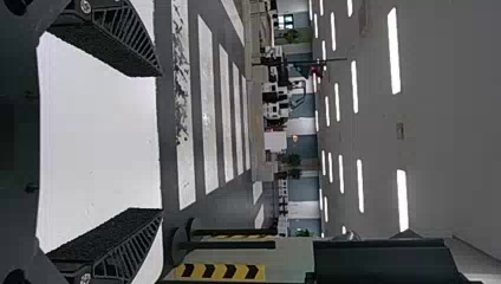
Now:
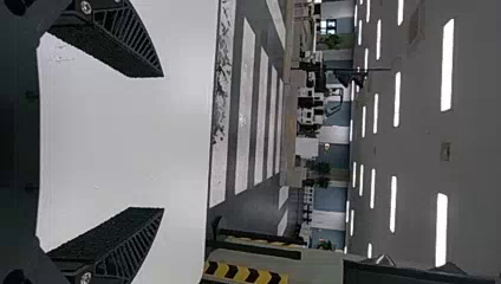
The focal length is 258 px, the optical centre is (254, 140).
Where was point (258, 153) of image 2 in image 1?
[226, 150]
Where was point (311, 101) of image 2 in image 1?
[275, 95]
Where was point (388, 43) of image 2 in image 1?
[341, 34]
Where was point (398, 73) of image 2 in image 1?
[353, 62]
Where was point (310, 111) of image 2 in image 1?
[275, 106]
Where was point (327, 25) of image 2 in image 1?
[285, 20]
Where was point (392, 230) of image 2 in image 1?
[362, 210]
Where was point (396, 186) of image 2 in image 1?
[361, 169]
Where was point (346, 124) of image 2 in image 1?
[312, 115]
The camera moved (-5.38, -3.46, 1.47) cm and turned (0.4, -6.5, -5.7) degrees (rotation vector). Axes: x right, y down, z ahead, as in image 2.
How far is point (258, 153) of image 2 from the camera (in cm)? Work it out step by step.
Same point in image 1: (226, 150)
Lens distortion: small
With the camera's turn undone = (226, 150) rotated by (-0.4, 6.5, 5.7) degrees = (254, 150)
Parallax in x = 254 - 258 = -4 px, too small to triangulate
Depth by eye: about 420.6 cm
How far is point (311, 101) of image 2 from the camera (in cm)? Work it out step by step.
Same point in image 1: (275, 95)
Lens distortion: small
With the camera's turn undone = (275, 95) rotated by (-0.4, 6.5, 5.7) degrees = (309, 100)
Parallax in x = 309 - 311 = -2 px, too small to triangulate
Depth by eye: about 915.2 cm
